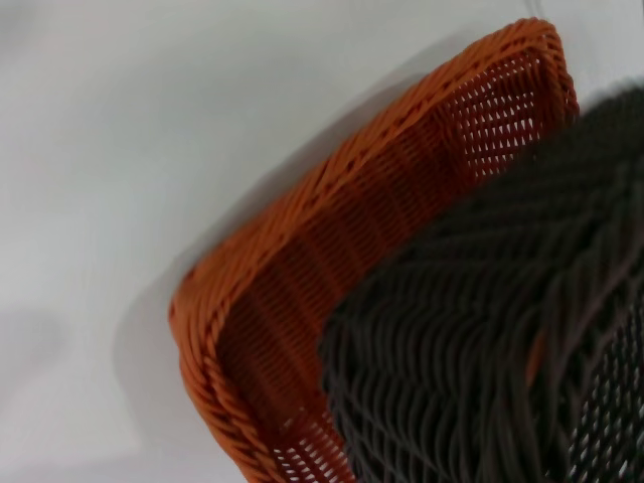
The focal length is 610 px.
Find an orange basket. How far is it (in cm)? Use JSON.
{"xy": [332, 243], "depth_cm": 38.0}
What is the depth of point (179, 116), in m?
0.311
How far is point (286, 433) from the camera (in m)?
0.382
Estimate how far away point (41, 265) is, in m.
0.281
